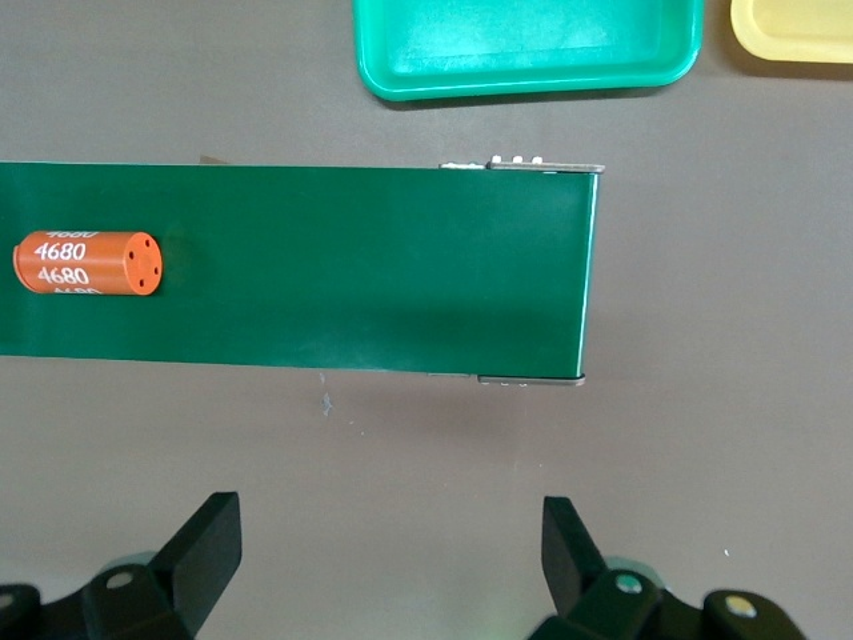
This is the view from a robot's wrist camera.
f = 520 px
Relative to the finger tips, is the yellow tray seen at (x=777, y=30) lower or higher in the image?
higher

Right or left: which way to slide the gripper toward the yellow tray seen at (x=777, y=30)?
right

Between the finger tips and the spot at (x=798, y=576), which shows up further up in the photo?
the finger tips

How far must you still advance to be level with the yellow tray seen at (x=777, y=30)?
approx. 248 mm

